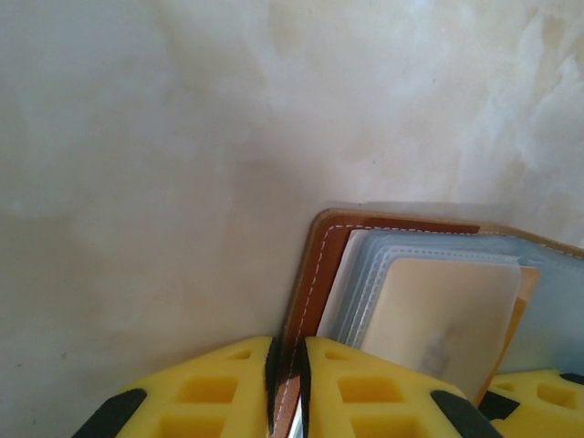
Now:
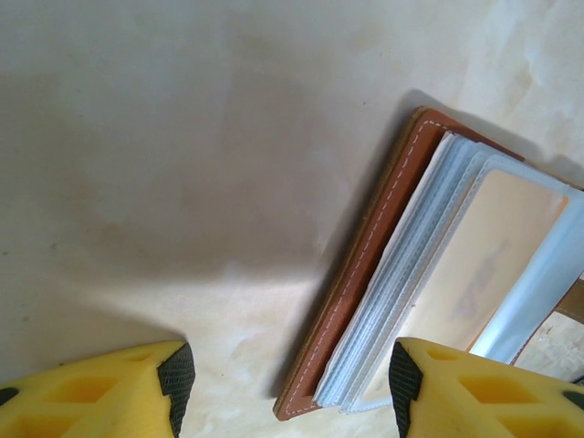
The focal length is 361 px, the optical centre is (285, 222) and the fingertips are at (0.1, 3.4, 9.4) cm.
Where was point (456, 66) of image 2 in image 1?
[448, 163]
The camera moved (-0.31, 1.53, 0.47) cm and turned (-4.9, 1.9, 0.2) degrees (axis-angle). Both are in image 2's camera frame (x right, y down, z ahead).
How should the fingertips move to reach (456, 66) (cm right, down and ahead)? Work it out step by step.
In image 1: (448, 163)
Lens distortion: small
Corrected for the turn = (448, 163) rotated by (4.9, -1.9, -0.2) degrees = (436, 131)
Parallax in y = 131 - 66 = 65 px
Pixels from centre = 131 - 222 = -91 px
Depth = (focal length × move down - pixels from centre × move ahead) / parallax = (361 × 1.53 - (-91) × 0.47) / 65 = (552.33 - (-42.77)) / 65 = 595.1 / 65 = 9.2 cm
Right of the camera = (x - centre x) × depth / focal length = (456 - 285) × 9.2 / 361 = 4.4 cm
Down from the camera = (y - centre y) × depth / focal length = (66 - 222) × 9.2 / 361 = -4.0 cm
Offset = (right, down, depth) - fingertips = (4.4, -4.0, 9.2) - (0.1, 3.4, 9.4) = (4.3, -7.4, -0.2) cm
Between the fingers? no
